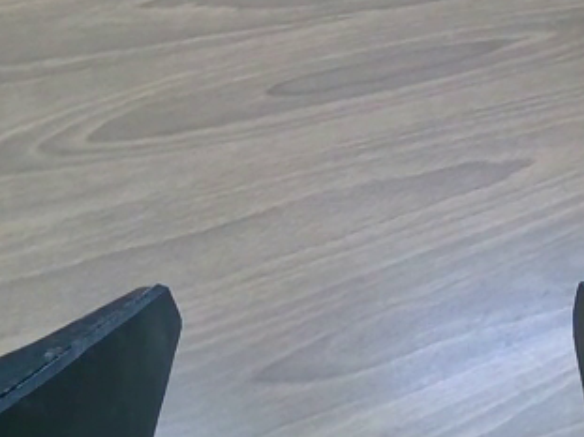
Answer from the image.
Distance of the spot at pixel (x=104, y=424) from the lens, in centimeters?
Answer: 11.9 cm.
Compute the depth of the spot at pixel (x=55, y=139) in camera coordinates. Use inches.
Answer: 15.2 in.
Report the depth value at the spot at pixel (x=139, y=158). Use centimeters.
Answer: 38.6 cm.
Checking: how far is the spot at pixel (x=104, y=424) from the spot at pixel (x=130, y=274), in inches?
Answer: 9.7 in.
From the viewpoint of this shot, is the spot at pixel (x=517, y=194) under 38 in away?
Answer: Yes.
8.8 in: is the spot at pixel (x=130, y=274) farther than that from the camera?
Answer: Yes.
